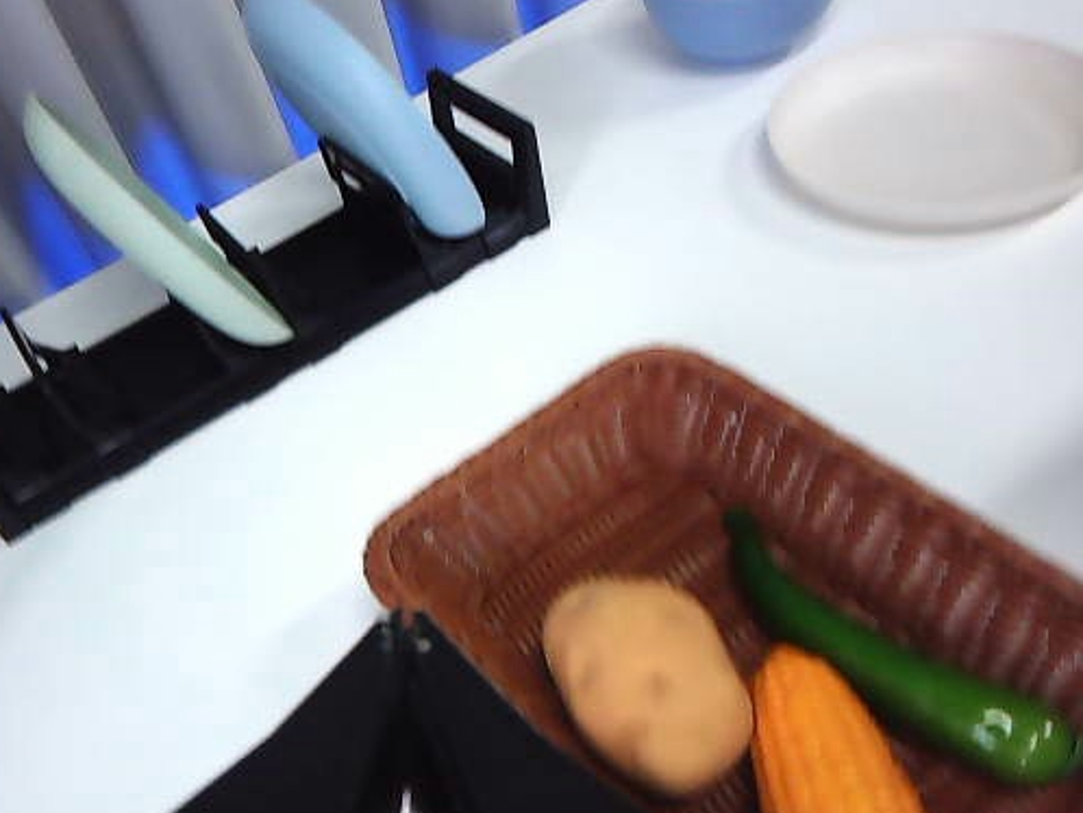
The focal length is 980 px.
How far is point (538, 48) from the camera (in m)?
0.835
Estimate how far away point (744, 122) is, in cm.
69.1
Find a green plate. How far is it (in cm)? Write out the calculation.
Pixel: (151, 224)
Opposite edges: (25, 120), (276, 345)
Size in the image = √((276 - 25)² + (345 - 120)²) = 337 px
Physical size ≈ 17.8 cm
Depth = focal length × physical size / size in the image = 980 × 17.8 / 337 = 51.8 cm
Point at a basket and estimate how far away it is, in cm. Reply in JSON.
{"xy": [605, 470], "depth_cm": 48.4}
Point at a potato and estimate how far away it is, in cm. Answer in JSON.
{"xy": [646, 681], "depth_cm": 35.8}
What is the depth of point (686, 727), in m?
0.349
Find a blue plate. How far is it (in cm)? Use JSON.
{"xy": [359, 103], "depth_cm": 53.3}
